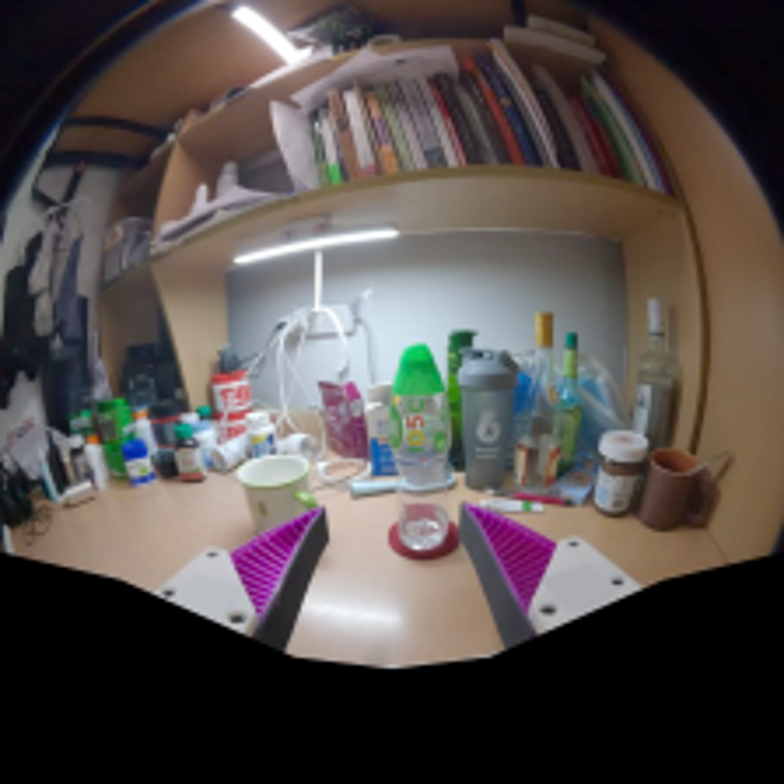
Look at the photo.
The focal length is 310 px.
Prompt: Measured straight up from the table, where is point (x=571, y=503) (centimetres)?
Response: It's 0.0 centimeters up.

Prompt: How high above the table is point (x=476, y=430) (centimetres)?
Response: It's 10.3 centimeters up.

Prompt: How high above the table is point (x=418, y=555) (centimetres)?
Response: It's 0.0 centimeters up.

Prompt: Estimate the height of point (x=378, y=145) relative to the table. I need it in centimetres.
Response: It's 54.0 centimeters up.

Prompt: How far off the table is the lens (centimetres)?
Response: It's 25.3 centimeters up.

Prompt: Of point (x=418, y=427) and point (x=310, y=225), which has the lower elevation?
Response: It's point (x=418, y=427).

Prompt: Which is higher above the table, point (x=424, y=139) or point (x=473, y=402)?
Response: It's point (x=424, y=139).

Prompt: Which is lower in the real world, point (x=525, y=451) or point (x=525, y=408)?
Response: It's point (x=525, y=451).

